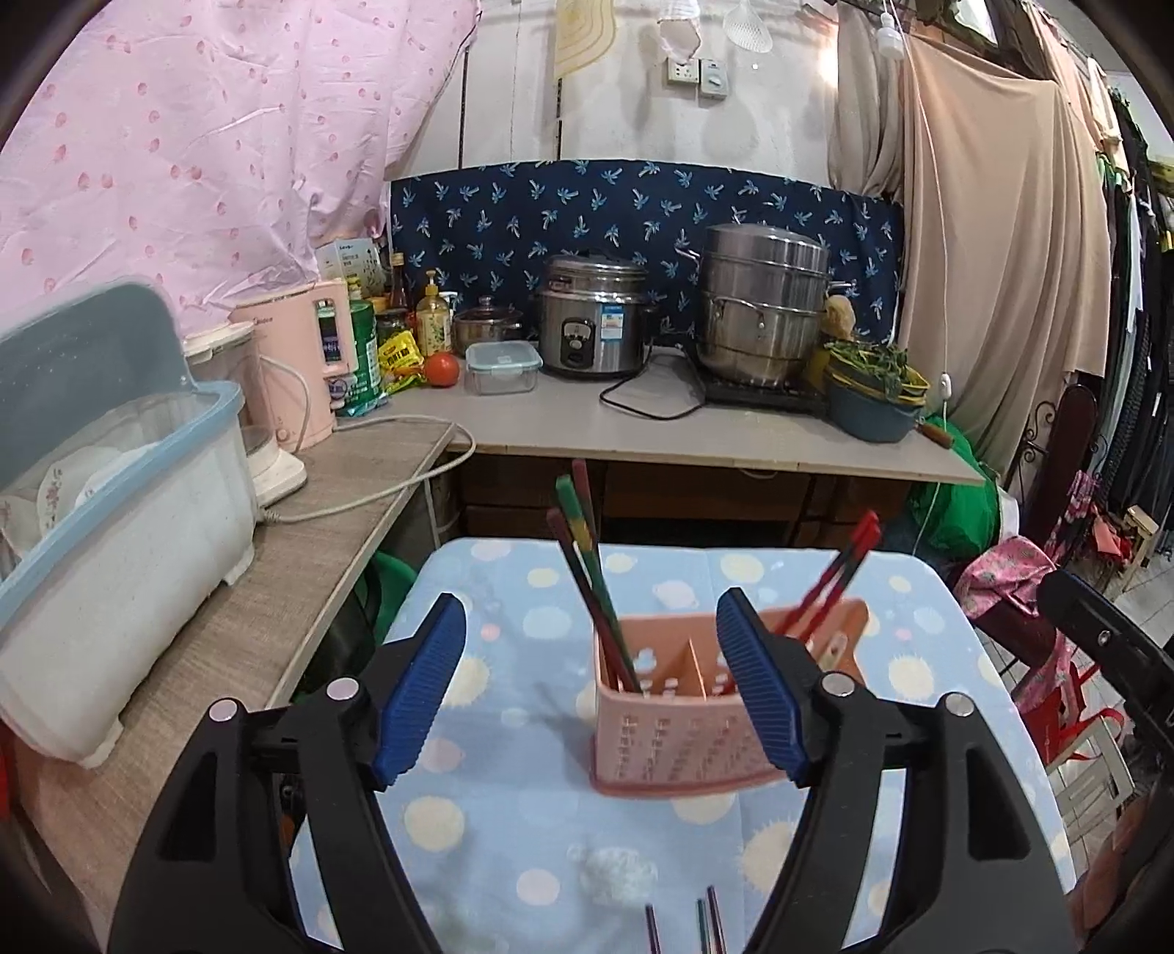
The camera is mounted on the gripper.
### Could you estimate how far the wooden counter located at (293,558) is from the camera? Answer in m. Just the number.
0.396

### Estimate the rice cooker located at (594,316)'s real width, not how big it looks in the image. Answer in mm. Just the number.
231

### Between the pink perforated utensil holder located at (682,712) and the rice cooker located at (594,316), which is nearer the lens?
pink perforated utensil holder

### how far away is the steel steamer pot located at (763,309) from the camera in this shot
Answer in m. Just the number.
0.773

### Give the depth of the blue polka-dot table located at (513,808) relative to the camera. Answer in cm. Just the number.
26.5

